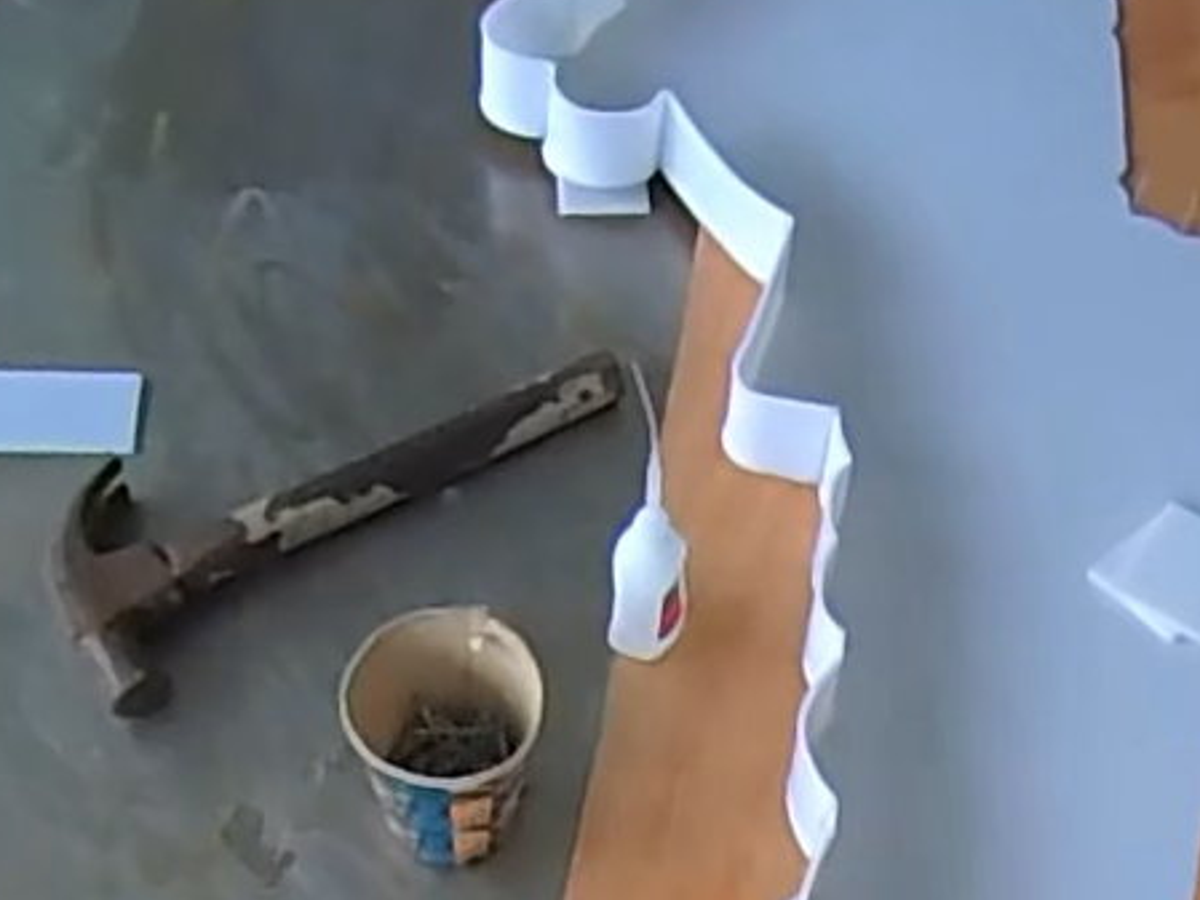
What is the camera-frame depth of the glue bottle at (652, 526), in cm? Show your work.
Edges: (637, 364), (622, 656)
True span across the line of sight ≈ 12.4 cm
Apparent span = √((637 − 622)² + (656 − 364)²) = 292 px
Focal length ≈ 1600 px
Distance = focal length × true span / apparent span = 1600 × 12.4 / 292 = 67.9 cm
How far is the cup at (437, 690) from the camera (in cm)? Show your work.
Edges: (440, 606), (440, 867)
True span across the line of sight ≈ 10.7 cm
Apparent span = 867 − 606 = 261 px
Distance = focal length × true span / apparent span = 1600 × 10.7 / 261 = 65.6 cm
